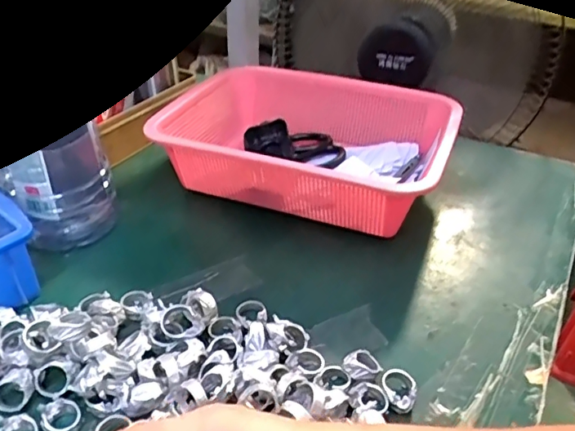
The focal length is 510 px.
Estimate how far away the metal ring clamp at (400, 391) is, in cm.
35.5
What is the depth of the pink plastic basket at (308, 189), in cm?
57.2
